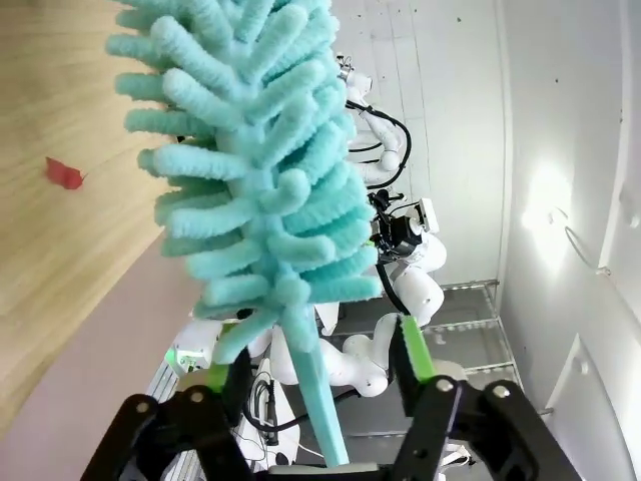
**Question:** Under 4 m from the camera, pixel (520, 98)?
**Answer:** Yes

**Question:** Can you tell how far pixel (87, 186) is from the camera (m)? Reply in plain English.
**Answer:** That's 0.16 m.

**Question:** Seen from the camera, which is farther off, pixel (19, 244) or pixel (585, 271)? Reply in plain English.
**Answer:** Pixel (585, 271) is further away.

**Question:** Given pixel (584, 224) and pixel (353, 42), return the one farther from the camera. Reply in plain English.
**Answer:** pixel (353, 42)

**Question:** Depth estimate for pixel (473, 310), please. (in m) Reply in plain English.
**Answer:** About 3.87 m from the camera.

